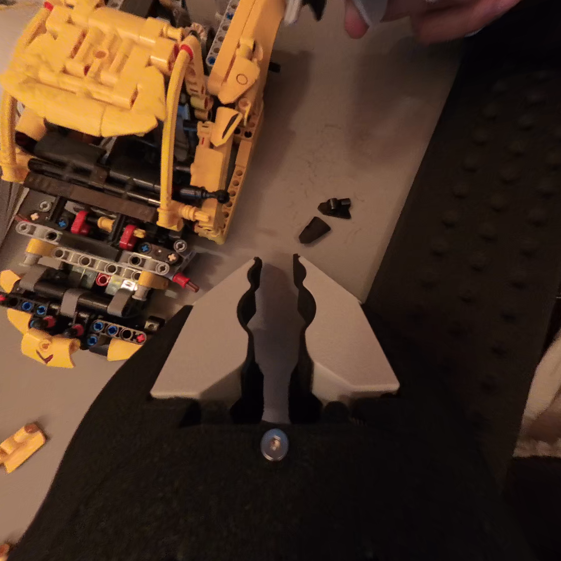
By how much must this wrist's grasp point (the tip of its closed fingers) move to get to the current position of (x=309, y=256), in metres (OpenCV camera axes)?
(0.021, -0.002, 0.014)

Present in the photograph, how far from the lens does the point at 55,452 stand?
140 mm

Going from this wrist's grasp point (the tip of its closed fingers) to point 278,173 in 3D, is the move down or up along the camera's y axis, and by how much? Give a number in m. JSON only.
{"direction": "up", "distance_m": 0.065}

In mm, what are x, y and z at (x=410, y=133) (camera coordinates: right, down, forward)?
(101, -115, 184)

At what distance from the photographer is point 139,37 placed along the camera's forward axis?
0.351ft

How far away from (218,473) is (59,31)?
0.18m

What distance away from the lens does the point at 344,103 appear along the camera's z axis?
184 millimetres

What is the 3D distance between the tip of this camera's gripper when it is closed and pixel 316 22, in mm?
204

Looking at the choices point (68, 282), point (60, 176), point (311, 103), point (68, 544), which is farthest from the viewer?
point (311, 103)

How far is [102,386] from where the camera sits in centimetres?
14.7

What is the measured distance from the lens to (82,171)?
0.409ft

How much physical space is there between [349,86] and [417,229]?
0.424 ft

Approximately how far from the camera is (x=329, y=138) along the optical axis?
0.18 metres

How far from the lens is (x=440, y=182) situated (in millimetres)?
160

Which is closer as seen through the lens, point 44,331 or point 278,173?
point 44,331

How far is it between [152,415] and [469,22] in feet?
0.80

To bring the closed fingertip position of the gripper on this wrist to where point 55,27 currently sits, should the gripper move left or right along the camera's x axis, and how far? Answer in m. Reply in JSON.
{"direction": "left", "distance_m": 0.101}

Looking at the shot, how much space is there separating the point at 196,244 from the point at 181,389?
0.12 metres

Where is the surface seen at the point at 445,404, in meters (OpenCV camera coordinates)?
(0.043, 0.032, 0.061)

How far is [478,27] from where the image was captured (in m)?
0.14

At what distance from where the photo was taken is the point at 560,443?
13.8 centimetres

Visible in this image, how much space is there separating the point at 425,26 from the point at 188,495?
0.811 feet

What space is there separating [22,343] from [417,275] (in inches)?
8.79

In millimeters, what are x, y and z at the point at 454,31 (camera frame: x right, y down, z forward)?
(105, -150, 142)

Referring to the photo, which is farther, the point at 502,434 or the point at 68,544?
the point at 502,434

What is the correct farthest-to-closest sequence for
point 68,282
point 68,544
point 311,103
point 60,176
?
point 311,103 > point 68,282 > point 60,176 > point 68,544

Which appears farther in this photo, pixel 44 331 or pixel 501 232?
pixel 501 232
